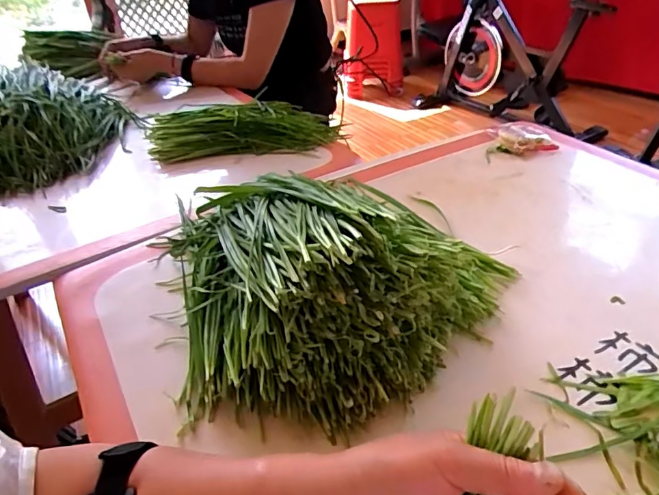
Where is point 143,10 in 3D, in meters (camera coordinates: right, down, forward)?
(-0.758, -0.968, 1.971)

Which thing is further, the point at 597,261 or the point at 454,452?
the point at 597,261

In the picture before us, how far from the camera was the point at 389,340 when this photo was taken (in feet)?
1.254

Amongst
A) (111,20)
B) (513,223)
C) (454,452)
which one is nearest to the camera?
(454,452)

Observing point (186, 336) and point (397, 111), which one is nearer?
point (186, 336)

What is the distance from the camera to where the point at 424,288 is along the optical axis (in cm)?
38.2

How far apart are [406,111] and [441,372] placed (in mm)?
2523

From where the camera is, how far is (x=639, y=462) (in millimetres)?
350

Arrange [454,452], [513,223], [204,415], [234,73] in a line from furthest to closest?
[234,73]
[513,223]
[204,415]
[454,452]

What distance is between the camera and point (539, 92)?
7.864ft

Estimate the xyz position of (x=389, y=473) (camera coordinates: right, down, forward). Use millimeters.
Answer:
(31, 116, 248)

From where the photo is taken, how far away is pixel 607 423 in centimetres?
37.7

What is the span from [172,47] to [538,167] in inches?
33.68

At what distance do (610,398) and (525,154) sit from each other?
0.452 meters

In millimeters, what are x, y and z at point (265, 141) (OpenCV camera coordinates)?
(-107, -178, 809)

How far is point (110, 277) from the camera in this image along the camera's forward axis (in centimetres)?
54.6

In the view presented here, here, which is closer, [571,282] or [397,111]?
[571,282]

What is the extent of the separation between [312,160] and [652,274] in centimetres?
49.4

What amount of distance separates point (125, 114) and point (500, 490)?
0.925m

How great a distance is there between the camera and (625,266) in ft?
1.753

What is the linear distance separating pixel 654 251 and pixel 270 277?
1.494 ft

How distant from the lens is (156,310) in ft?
1.653

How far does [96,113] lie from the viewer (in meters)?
0.872
